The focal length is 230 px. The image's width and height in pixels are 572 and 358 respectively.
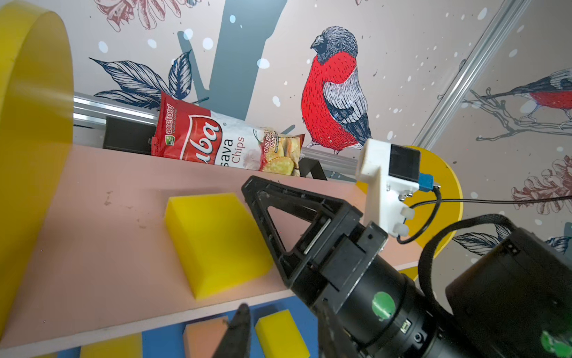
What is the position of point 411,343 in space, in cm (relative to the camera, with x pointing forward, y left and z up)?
(14.8, -7.8, -9.5)

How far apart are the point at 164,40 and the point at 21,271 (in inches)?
13.20

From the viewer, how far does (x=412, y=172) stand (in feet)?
0.639

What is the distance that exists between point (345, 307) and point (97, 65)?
1.404 feet

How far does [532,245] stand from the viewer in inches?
5.03

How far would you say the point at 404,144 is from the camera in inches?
29.49

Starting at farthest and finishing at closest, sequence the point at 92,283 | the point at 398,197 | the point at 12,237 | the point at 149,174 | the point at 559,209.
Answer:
the point at 559,209 > the point at 149,174 > the point at 398,197 > the point at 92,283 > the point at 12,237

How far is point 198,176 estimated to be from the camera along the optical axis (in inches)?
11.92

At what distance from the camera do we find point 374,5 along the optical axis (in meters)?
0.478

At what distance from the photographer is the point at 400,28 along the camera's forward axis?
0.530m

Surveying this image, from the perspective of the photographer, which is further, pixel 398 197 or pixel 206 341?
pixel 206 341

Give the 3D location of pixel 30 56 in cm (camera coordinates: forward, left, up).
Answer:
(11.3, 12.5, 5.6)

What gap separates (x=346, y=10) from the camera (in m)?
0.460

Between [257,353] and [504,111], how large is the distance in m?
0.777

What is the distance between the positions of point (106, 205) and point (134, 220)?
0.092ft

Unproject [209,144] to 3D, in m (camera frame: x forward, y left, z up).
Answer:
(0.359, 0.118, 0.050)

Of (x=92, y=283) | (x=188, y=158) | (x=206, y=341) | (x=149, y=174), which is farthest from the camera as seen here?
(x=206, y=341)

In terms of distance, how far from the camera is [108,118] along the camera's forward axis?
322 mm

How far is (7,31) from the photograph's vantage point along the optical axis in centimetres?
10.3

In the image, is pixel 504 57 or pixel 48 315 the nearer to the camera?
pixel 48 315

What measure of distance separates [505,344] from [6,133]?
0.257 metres

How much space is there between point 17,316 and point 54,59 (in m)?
0.142

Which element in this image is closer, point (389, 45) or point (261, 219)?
point (261, 219)
